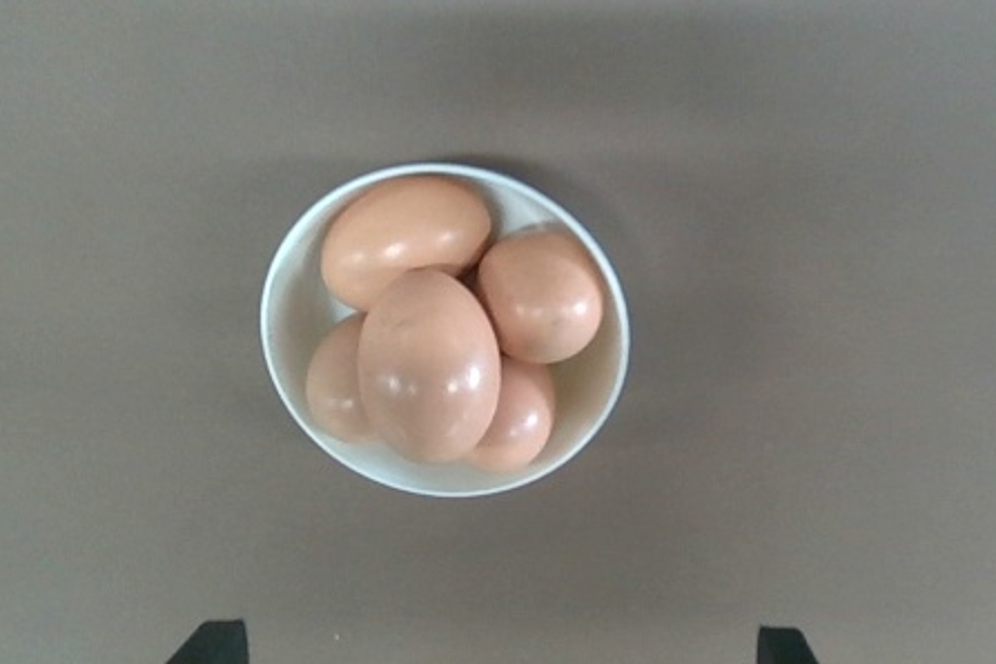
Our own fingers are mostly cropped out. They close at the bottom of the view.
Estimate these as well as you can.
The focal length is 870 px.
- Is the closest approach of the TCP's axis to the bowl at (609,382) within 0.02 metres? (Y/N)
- N
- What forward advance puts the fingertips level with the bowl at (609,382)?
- 5.2 inches
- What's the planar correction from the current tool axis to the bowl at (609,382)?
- right 1.0 inches and up 1.1 inches
